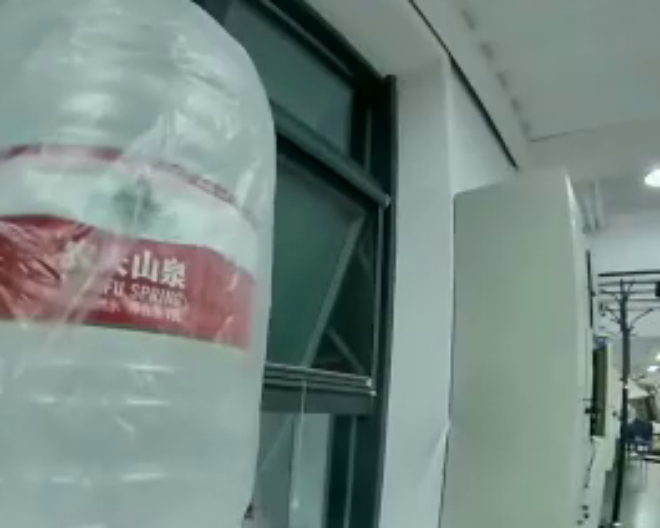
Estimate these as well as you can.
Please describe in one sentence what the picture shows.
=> The picture shows a large plastic-wrapped water bottle with a red and white label in the foreground, with a dark-framed window, a tall pale cabinet-like object and part of an indoor room behind it.
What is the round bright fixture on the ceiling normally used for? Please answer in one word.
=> Lighting
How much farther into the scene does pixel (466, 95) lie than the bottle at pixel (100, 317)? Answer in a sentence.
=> It's 1740 millimetres farther away.
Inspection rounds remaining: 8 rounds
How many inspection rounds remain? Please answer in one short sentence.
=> There are 8 inspection rounds remaining.
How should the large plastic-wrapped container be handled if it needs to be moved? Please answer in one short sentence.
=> It should be supported firmly from beneath and kept upright, as it may be heavy and its wrapping may be slippery.
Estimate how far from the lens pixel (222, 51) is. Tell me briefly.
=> 271 millimetres, roughly.
